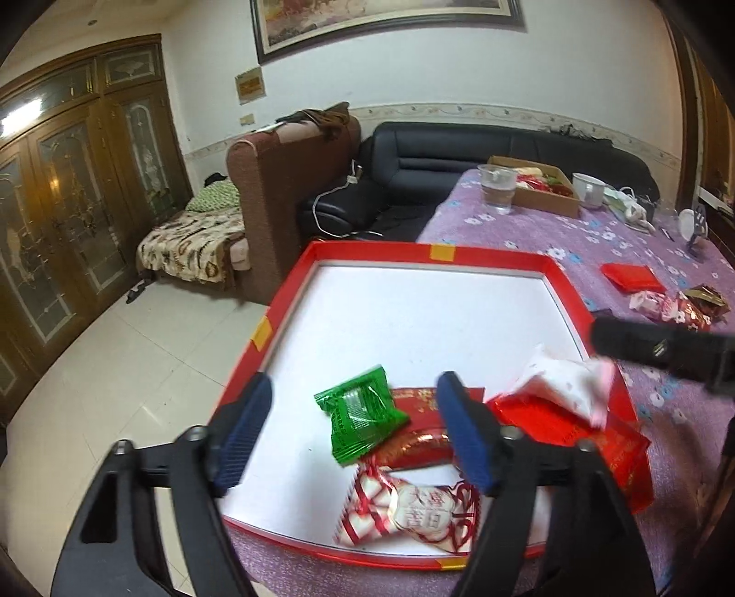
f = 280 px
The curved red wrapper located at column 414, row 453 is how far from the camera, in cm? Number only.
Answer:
12.1
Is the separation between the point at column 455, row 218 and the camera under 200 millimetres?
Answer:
no
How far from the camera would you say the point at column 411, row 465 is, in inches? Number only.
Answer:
4.8
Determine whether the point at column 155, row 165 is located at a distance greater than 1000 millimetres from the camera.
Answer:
yes
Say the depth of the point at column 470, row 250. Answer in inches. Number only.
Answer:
10.2
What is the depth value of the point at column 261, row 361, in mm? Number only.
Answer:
185
